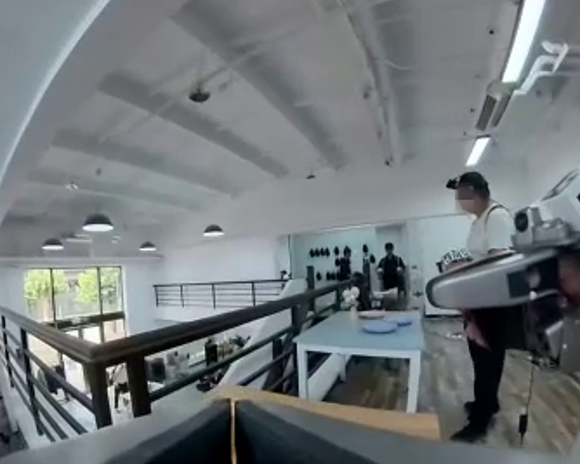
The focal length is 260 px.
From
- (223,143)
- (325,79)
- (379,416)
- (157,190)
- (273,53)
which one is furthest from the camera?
(157,190)

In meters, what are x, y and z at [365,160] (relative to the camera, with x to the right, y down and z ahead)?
(1.655, -1.549, 5.801)

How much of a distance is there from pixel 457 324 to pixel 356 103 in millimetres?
4213

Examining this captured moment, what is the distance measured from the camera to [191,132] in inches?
151.36

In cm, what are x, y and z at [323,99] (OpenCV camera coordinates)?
(52.6, -187.3, 368.6)

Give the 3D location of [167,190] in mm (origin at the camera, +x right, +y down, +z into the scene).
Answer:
(-2863, -1068, 5814)

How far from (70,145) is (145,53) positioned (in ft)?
6.889

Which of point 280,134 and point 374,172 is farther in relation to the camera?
point 374,172

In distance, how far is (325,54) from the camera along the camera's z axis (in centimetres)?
278.3

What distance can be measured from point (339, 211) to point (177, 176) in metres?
3.527

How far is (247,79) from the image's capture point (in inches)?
113.20

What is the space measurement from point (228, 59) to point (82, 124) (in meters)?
2.467

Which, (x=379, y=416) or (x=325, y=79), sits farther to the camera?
(x=325, y=79)

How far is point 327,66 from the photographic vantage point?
9.822 feet

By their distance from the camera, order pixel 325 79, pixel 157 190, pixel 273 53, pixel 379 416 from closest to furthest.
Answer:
pixel 379 416
pixel 273 53
pixel 325 79
pixel 157 190

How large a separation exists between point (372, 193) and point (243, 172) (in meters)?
2.827

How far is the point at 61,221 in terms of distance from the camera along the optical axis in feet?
16.065

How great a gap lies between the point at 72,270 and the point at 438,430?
7068 millimetres

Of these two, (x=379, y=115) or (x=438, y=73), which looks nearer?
(x=438, y=73)

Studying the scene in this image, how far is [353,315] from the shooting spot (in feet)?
7.161

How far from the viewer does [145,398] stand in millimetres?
709

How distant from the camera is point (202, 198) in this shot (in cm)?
665.2

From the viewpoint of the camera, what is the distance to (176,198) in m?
6.145
